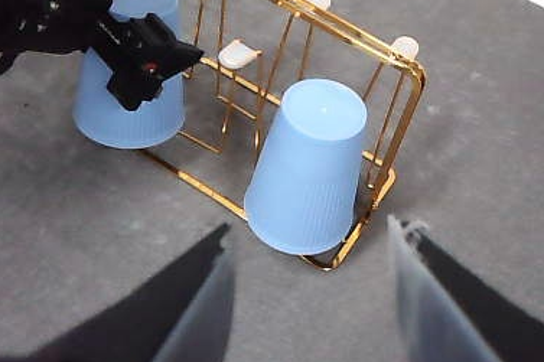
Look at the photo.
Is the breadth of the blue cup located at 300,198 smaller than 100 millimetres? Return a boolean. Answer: True
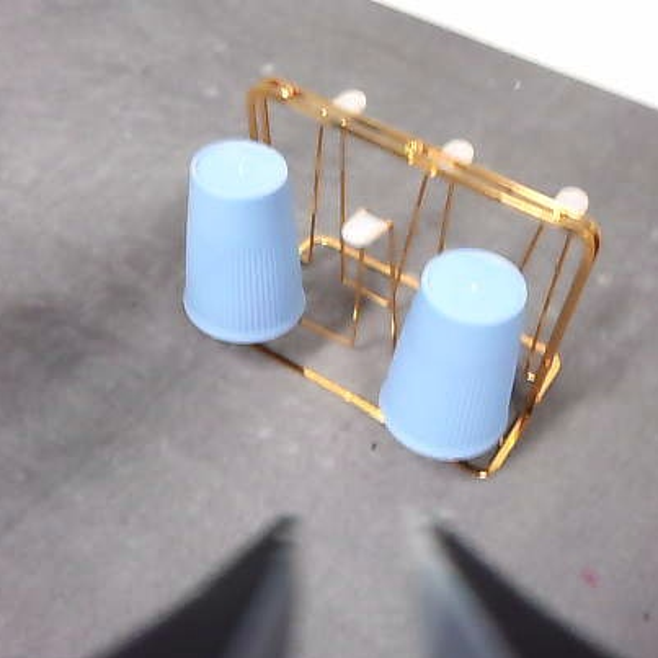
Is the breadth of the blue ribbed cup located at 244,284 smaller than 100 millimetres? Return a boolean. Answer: True
